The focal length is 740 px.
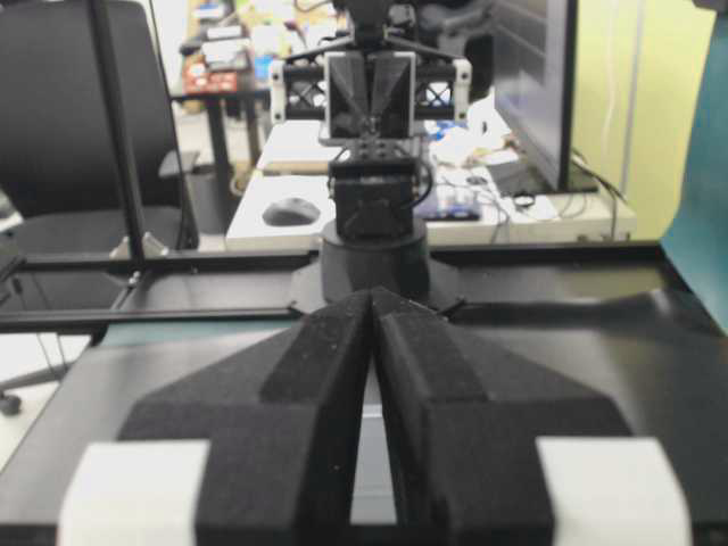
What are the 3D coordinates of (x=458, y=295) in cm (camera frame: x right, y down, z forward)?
(10.8, 1.3, 80.6)

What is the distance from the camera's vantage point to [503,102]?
4.718 feet

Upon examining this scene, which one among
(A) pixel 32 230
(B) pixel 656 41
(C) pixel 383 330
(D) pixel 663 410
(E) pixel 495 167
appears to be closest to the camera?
(C) pixel 383 330

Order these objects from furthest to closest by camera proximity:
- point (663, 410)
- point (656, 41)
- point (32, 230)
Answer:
point (656, 41) > point (32, 230) > point (663, 410)

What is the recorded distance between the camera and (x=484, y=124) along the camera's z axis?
1.56 m

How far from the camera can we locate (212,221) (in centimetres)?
215.1

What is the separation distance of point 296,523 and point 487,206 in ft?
3.77

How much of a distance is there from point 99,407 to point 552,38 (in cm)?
77.6

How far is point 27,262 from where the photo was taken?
0.94 metres

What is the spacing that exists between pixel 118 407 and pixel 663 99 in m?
1.99

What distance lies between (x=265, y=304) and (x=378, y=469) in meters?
0.33

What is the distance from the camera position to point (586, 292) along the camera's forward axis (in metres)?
0.84

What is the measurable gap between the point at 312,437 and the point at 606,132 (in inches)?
102.05

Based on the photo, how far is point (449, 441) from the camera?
0.261ft

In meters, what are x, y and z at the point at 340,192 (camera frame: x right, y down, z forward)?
(-0.019, -0.088, 0.720)

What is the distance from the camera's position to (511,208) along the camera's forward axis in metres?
1.18

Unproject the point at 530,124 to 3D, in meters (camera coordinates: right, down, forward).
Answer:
(0.282, -0.263, 1.221)

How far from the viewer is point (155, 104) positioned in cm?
163.6

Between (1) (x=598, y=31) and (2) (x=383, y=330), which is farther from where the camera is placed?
(1) (x=598, y=31)

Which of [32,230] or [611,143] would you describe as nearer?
[32,230]

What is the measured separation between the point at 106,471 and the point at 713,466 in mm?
609

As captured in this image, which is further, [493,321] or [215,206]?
[215,206]

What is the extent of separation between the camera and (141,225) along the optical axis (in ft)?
3.02
